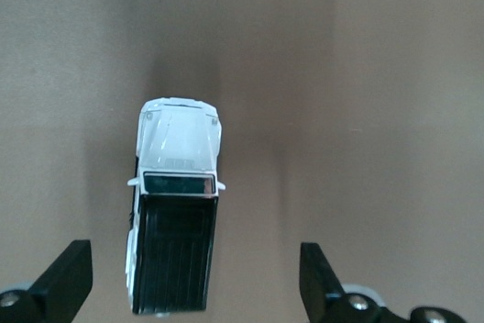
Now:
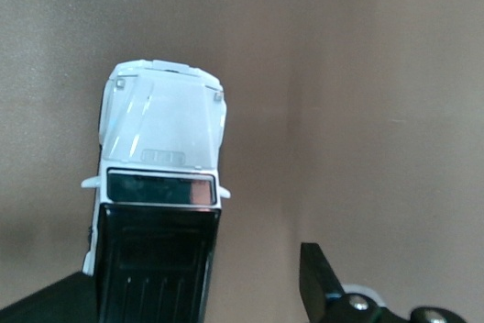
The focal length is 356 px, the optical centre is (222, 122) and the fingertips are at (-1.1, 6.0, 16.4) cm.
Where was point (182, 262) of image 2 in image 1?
[194, 231]
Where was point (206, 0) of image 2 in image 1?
[207, 51]
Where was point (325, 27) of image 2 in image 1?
[295, 64]
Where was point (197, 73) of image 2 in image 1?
[200, 105]
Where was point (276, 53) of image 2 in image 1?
[259, 85]
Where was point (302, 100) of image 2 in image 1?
[280, 117]
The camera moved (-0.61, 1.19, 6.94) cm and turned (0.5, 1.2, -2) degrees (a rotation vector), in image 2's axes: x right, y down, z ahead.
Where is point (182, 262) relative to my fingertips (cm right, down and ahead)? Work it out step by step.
Match in image 1: (194, 231)
Lens distortion: small
Corrected for the turn = (194, 231) rotated by (-0.5, -1.2, 2) degrees = (183, 233)
Parallax in y = 233 - 262 = -29 px
Pixels from centre = 233 - 122 = 111 px
Depth = (focal length * move down - pixels from centre * move ahead) / parallax = (356 * 1.19 - 111 * 6.94) / (-29) = (423.64 - 770.34) / (-29) = -346.7 / (-29) = 12.0 cm
Right of the camera = (x - centre x) * depth / focal length = (182 - 222) * 12.0 / 356 = -1.3 cm
Down from the camera = (y - centre y) * depth / focal length = (262 - 122) * 12.0 / 356 = 4.7 cm
Offset = (right, down, depth) - fingertips = (-1.3, 4.7, 12.0) - (-1.1, 6.0, 16.4) = (-0.2, -1.3, -4.4) cm
Is that point where the fingertips would close? maybe
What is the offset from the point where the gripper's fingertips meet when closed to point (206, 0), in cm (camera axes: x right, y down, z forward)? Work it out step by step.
Match in image 1: (207, 51)
Lens distortion: small
Corrected for the turn = (207, 51) rotated by (-0.5, -1.2, 2) degrees = (202, 54)
Parallax in y = 54 - 0 = 54 px
Pixels from centre = 54 - 122 = -68 px
Depth = (focal length * move down - pixels from centre * move ahead) / parallax = (356 * 1.19 - (-68) * 6.94) / 54 = (423.64 - (-471.92)) / 54 = 895.56 / 54 = 16.6 cm
Right of the camera = (x - centre x) * depth / focal length = (206 - 222) * 16.6 / 356 = -0.7 cm
Down from the camera = (y - centre y) * depth / focal length = (0 - 122) * 16.6 / 356 = -5.7 cm
Offset = (right, down, depth) - fingertips = (-0.7, -5.7, 16.6) - (-1.1, 6.0, 16.4) = (0.4, -11.7, 0.2) cm
Is that point where the fingertips would close? no
